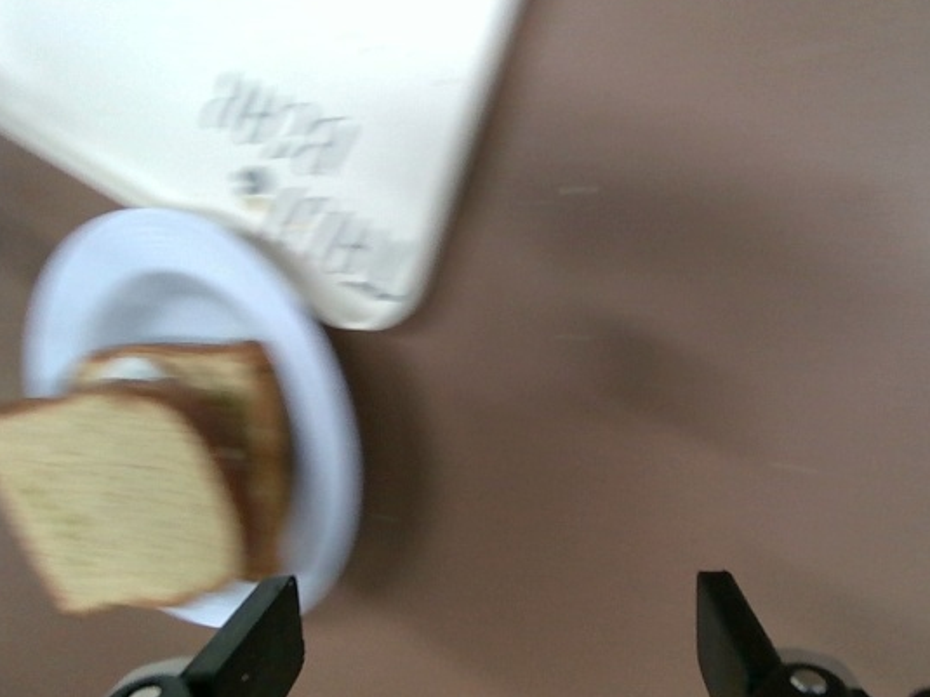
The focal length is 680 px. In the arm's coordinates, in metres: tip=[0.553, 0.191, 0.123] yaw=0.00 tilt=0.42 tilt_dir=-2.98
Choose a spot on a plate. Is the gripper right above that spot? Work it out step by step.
Plate: pixel (141, 275)
Where the gripper would land: (637, 431)
Offset right in the picture ~ -0.252 m
Offset up in the picture ~ 0.061 m
Picture right, in the arm's axes = (cos(yaw), sin(yaw)) = (cos(0.00), sin(0.00)) = (1.000, 0.000)
Picture up, in the arm's axes = (-sin(yaw), cos(yaw)) = (0.000, 1.000)
Move = offset right * picture right + offset up * picture up = -0.252 * (1.000, 0.000) + 0.061 * (0.000, 1.000) = (-0.252, 0.061) m
Target = tip + move = (0.553, 0.191) + (-0.252, 0.061) = (0.301, 0.252) m
Length of the move = sqrt((-0.252)**2 + 0.061**2) = 0.259 m
Lined up (within 0.02 m)? 0.259 >= 0.02, so no
